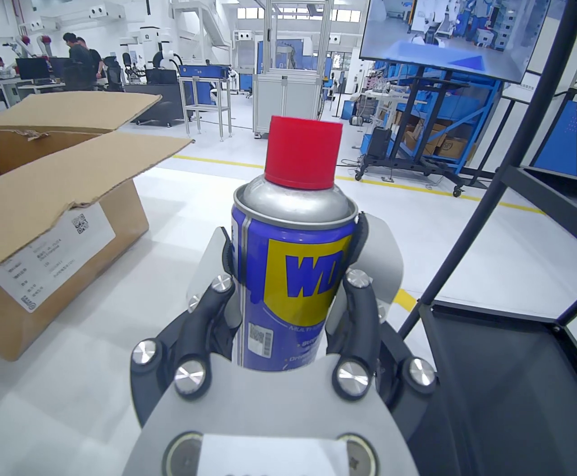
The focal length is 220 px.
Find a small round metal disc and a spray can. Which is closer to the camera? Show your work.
Small round metal disc: pixel (421, 371), depth ≈ 6.3 cm
Spray can: pixel (293, 220), depth ≈ 8.6 cm
Comparison: 6.3 < 8.6
Closer: small round metal disc
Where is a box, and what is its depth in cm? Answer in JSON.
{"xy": [451, 148], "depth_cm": 249.6}
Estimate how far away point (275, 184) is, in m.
0.10
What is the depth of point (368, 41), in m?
1.71
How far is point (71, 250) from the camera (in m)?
0.24
